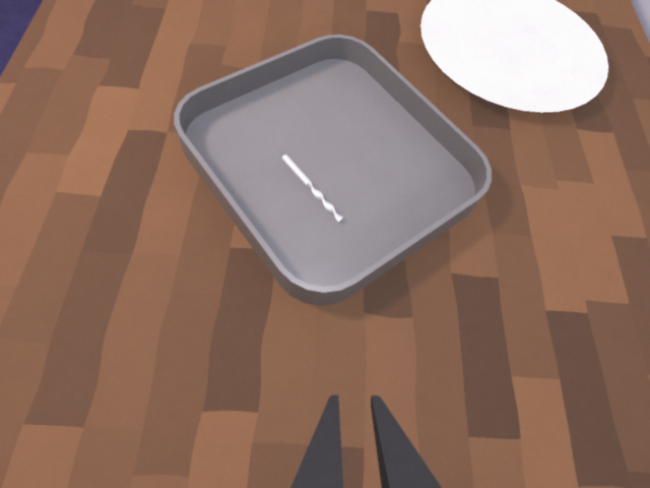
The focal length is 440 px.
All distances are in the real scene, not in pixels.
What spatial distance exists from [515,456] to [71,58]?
54.3cm

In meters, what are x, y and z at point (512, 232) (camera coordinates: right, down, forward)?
(0.172, -0.011, 0.400)

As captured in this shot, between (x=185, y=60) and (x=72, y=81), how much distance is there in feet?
0.368

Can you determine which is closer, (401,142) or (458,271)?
(458,271)

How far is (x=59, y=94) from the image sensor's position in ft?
1.396

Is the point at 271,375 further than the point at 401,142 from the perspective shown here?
No

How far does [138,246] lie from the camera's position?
14.15 inches

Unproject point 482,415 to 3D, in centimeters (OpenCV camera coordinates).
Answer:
(11.7, 12.7, 32.3)

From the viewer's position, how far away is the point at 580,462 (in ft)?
1.031

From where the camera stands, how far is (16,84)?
1.397 feet

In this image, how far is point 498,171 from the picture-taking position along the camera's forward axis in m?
0.432

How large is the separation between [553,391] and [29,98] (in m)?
0.533

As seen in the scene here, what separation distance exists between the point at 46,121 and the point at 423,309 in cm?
38.5

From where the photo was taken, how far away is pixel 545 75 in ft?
1.634

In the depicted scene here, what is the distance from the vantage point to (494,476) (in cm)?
30.5

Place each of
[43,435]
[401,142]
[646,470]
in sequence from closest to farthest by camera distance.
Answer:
[43,435] → [646,470] → [401,142]

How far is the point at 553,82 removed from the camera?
1.616 feet
